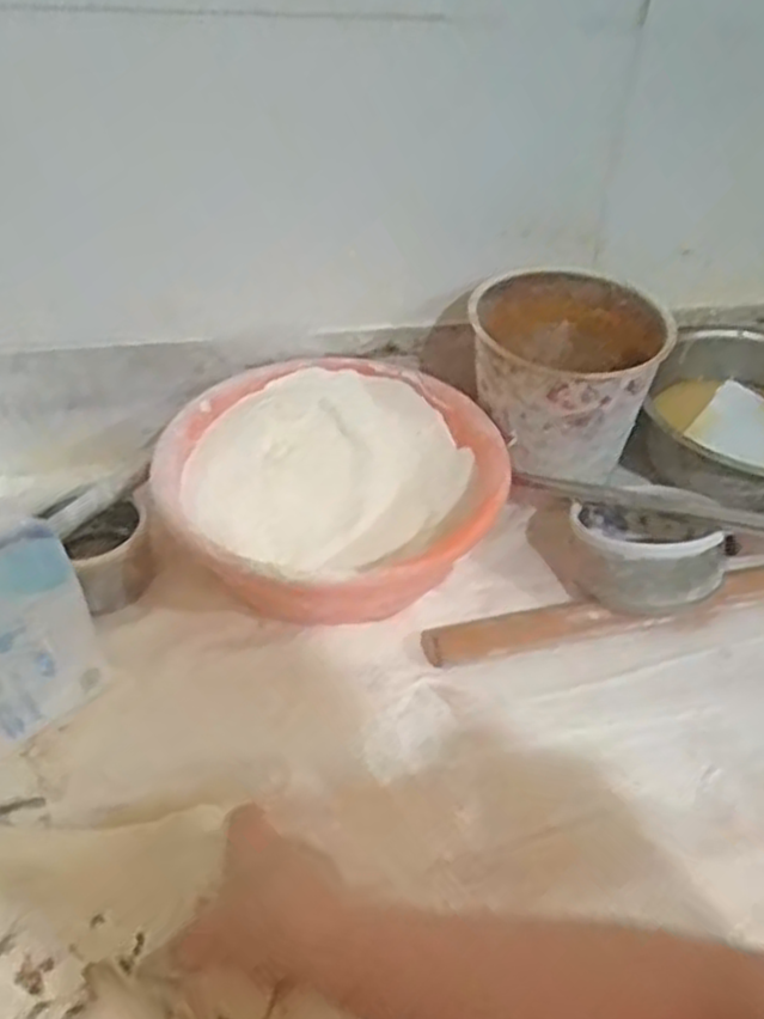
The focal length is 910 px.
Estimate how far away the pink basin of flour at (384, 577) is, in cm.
75.2
